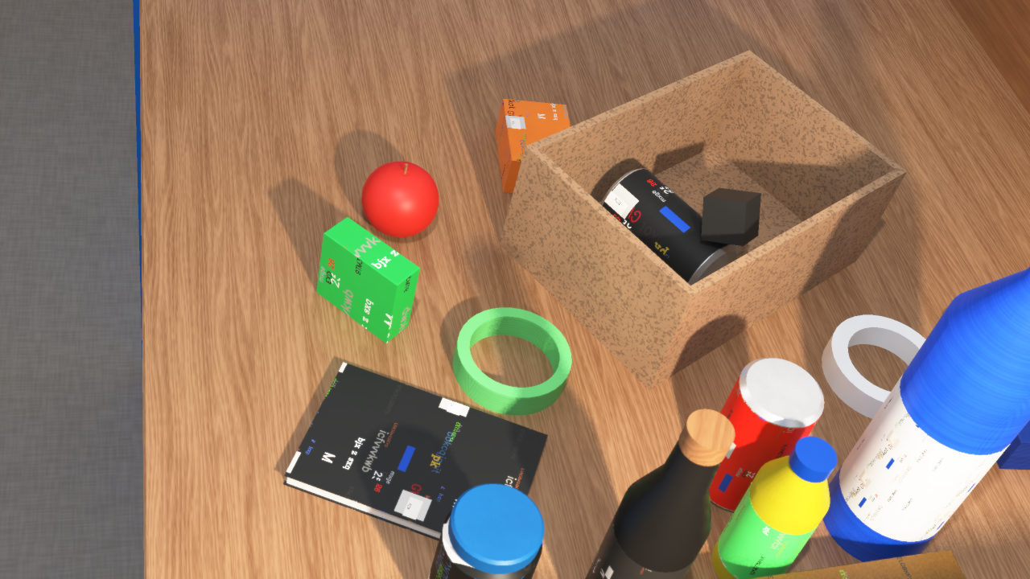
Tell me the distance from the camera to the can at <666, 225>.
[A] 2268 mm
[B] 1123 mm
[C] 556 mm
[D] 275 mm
[B]

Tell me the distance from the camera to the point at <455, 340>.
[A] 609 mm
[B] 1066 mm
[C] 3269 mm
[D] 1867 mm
[B]

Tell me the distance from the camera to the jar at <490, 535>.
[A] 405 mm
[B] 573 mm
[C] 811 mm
[C]

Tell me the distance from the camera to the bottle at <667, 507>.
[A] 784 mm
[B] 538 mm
[A]

